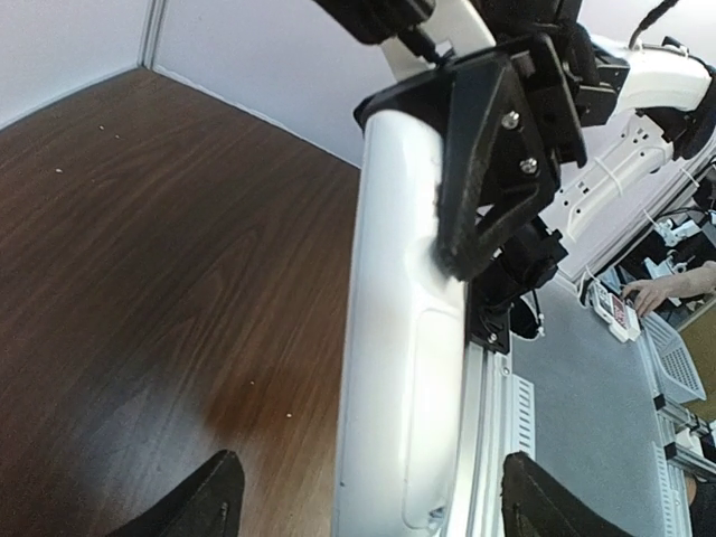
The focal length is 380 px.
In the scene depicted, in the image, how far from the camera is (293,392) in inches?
12.60

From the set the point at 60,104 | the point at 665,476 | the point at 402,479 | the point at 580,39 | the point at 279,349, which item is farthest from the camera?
the point at 665,476

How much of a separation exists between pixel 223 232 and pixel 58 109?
0.372 meters

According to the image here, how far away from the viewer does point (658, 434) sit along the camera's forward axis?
20.48 inches

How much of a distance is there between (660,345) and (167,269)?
1087 mm

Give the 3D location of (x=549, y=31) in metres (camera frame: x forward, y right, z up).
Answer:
(0.160, 0.101, 0.137)

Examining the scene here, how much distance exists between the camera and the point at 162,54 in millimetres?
595

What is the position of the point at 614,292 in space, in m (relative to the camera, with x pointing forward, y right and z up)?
(0.826, 0.635, -0.033)

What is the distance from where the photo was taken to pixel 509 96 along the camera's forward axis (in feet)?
0.378

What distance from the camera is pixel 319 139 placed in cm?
63.4

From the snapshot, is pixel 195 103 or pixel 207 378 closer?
pixel 207 378

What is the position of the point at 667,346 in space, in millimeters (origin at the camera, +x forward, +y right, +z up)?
(811, 835, -186)

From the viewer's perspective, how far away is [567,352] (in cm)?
54.0

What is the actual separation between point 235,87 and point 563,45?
23.88 inches

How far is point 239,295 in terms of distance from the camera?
0.359 metres

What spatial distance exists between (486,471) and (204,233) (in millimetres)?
396

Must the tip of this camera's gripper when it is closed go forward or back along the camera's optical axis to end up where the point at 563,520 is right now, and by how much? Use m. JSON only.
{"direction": "back", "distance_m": 0.036}

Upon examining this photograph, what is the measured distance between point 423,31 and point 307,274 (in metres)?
0.314

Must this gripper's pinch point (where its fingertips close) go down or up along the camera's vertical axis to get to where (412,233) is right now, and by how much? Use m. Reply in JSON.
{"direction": "up", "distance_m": 0.065}

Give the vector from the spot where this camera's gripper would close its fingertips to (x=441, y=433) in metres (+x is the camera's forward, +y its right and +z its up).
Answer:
(0.000, 0.018, 0.012)

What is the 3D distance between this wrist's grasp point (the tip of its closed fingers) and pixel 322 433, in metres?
0.231

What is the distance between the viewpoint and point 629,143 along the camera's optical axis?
347 mm

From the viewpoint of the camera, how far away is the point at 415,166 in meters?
0.106

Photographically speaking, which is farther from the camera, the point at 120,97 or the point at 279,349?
the point at 120,97

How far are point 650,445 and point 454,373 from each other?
0.665 m

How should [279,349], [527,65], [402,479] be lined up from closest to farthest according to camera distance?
1. [402,479]
2. [527,65]
3. [279,349]

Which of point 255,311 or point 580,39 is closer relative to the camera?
point 580,39
